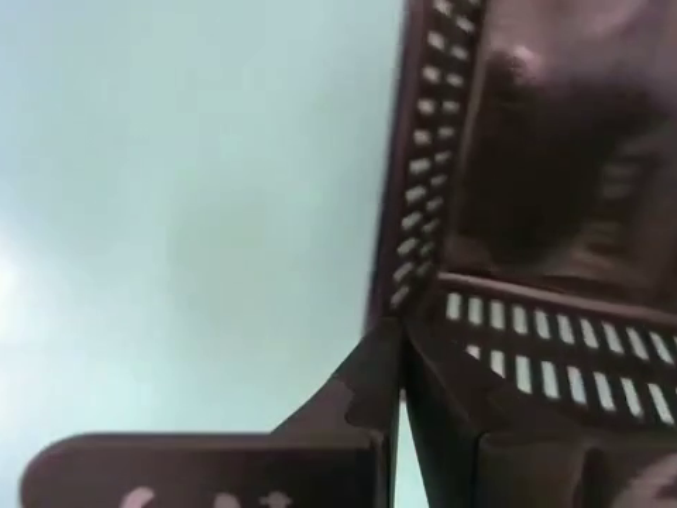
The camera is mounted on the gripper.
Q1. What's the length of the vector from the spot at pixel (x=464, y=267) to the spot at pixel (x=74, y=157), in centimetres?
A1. 16.4

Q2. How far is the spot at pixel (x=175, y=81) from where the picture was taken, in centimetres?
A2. 17.5

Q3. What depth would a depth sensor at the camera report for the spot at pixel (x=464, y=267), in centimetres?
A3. 15.5

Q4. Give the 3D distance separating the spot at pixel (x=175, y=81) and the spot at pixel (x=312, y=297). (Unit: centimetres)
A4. 9.7

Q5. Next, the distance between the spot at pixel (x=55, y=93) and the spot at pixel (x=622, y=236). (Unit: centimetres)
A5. 21.8

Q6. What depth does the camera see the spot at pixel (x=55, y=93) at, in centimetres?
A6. 18.9

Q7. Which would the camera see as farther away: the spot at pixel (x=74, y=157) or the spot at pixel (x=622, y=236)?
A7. spot at pixel (x=74, y=157)

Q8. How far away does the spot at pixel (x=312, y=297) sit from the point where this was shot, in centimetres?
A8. 18.3

